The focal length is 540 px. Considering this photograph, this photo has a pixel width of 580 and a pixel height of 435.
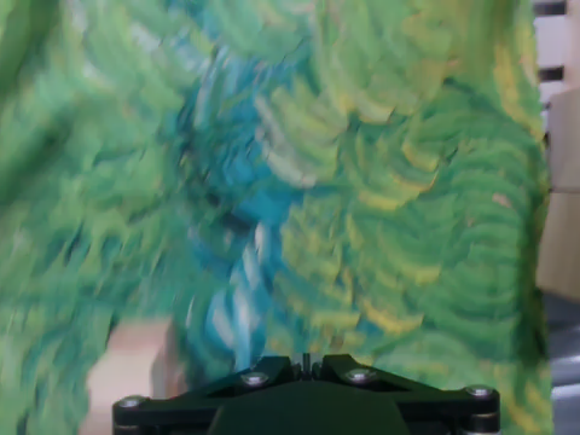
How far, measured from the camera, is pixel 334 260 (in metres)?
0.332

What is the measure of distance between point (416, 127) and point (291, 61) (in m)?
0.085

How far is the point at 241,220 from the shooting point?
328 mm

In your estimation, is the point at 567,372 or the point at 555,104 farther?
the point at 567,372

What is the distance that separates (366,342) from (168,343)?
4.67 inches

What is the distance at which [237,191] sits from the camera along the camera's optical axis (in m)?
0.326

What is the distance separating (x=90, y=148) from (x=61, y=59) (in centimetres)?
5.1

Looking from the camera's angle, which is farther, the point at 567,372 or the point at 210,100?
the point at 567,372

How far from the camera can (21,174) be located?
0.313 meters

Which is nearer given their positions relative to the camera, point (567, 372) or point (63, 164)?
point (63, 164)

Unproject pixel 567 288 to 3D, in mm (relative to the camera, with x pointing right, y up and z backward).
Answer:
(156, -40, -302)

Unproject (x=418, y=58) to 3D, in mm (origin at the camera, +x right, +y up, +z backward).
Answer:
(77, 95, -324)

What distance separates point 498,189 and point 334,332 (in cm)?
13.4

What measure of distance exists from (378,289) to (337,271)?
28 millimetres

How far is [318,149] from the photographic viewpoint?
1.069ft

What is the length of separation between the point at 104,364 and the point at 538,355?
260 mm

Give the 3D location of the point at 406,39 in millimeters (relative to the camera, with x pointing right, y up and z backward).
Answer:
(70, 106, -323)

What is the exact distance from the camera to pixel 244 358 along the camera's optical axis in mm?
333

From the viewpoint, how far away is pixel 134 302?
1.078 feet

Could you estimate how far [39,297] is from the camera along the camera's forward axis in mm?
325

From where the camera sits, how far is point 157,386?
28.5 centimetres
